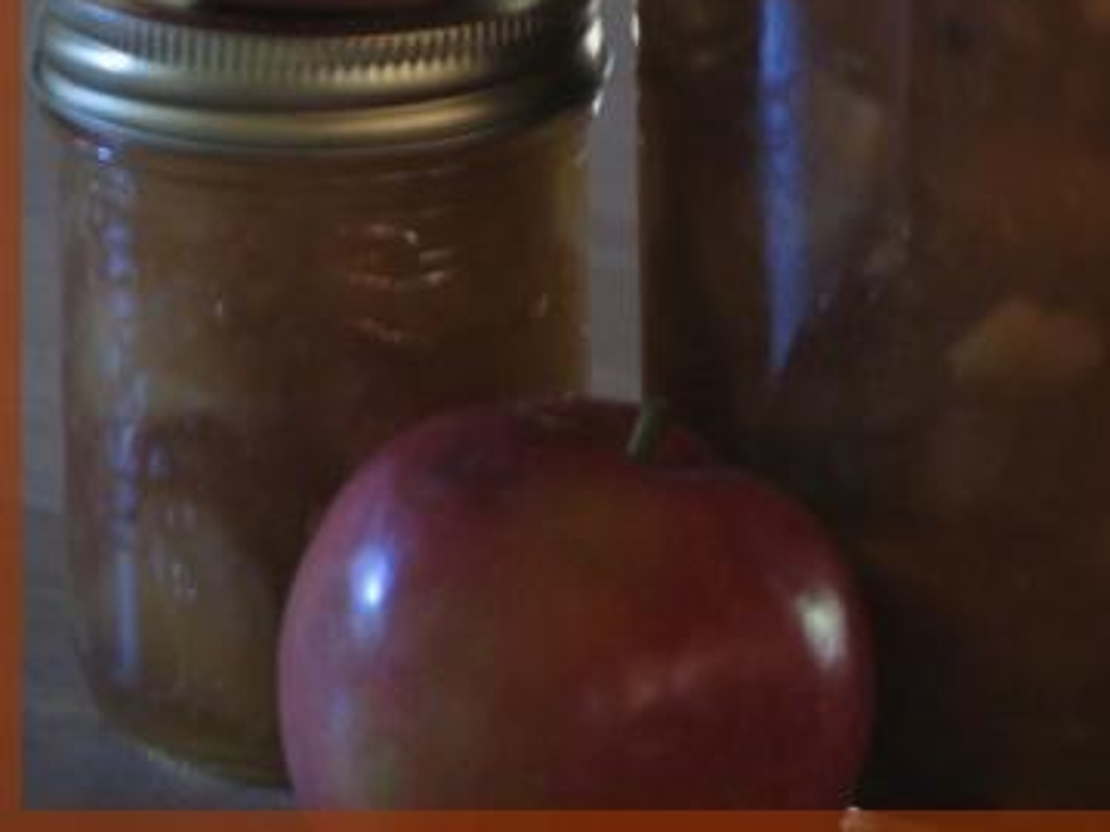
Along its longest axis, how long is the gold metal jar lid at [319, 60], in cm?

7.4

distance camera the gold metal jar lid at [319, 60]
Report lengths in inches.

21.1

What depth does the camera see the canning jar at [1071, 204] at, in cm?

52.0

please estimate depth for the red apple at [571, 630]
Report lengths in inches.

19.4

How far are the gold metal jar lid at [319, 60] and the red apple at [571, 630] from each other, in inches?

3.5

